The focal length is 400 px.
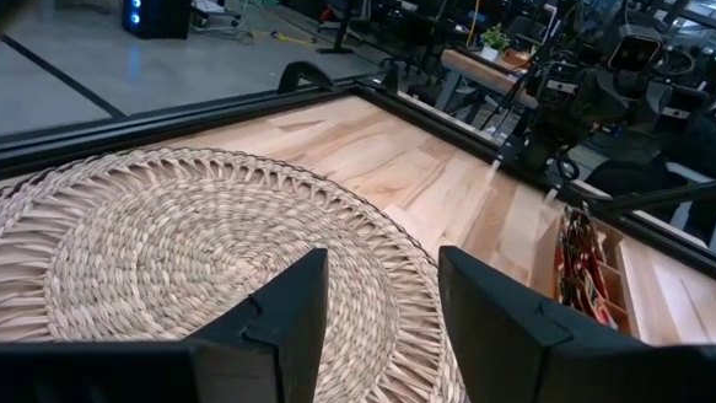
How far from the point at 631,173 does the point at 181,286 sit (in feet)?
8.49

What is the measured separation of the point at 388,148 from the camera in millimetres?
634

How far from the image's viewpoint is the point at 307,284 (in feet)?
0.27

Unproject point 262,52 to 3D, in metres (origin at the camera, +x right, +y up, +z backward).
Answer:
(-0.954, 1.486, -3.919)

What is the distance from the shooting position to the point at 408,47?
399.9cm

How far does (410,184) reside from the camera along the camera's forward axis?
0.55 meters

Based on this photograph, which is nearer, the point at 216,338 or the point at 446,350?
the point at 216,338

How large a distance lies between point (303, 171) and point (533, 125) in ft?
1.46

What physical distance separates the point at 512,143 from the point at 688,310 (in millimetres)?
400

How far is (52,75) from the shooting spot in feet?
7.14

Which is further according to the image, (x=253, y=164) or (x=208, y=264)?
(x=253, y=164)

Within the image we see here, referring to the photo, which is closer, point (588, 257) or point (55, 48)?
point (588, 257)

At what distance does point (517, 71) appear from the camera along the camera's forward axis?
2153 mm

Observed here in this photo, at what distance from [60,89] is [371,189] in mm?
2353

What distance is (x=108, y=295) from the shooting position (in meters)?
0.25

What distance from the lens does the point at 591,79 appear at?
49.8cm

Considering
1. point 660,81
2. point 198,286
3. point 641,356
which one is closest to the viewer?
point 641,356

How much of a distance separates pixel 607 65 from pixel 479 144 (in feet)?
0.89

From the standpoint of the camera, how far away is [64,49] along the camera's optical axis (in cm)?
251.7

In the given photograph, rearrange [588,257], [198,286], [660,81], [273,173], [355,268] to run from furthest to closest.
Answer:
[660,81] → [273,173] → [588,257] → [355,268] → [198,286]

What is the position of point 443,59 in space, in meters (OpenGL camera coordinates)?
(0.446, 0.738, -2.066)

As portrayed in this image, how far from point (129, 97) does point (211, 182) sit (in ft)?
7.61

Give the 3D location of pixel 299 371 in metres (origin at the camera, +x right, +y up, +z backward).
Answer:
(-0.011, -0.031, -0.071)
